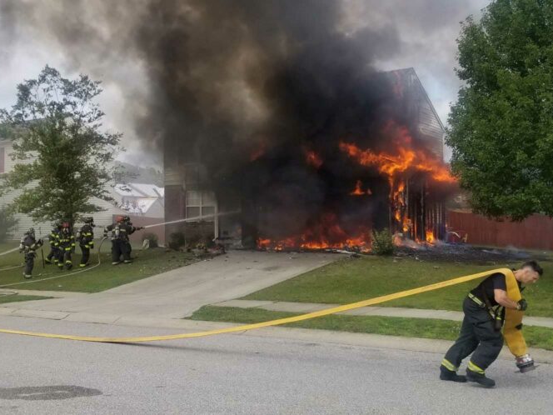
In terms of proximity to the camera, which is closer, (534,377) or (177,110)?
(534,377)

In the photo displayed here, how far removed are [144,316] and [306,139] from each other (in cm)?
1002

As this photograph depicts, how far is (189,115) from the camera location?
19.0 metres

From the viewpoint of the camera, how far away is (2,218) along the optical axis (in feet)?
92.4

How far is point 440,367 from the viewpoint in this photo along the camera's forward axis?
6.32 metres

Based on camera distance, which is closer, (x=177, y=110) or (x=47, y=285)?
(x=47, y=285)

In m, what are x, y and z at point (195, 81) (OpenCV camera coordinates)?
(-2.53, -3.93, 18.50)

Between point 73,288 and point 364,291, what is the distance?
271 inches

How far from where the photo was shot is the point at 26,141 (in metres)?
17.9

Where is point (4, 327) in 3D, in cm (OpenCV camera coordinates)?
(-428, 190, 921)

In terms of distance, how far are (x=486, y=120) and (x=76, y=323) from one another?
8.50 meters

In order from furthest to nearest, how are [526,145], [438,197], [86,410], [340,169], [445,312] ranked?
1. [438,197]
2. [340,169]
3. [526,145]
4. [445,312]
5. [86,410]

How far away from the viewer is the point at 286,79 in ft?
61.1

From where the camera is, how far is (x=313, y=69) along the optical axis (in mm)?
18553

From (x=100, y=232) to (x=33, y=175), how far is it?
15632 mm

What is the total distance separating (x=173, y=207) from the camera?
2217 cm

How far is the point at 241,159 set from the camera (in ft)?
62.6

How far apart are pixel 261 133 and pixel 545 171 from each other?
9537 mm

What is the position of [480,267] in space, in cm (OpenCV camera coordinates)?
(492, 146, 1474)

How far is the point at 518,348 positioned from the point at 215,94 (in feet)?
47.4

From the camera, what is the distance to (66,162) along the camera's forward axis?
17756 millimetres

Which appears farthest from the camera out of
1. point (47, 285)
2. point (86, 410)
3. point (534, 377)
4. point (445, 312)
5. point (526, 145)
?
point (47, 285)
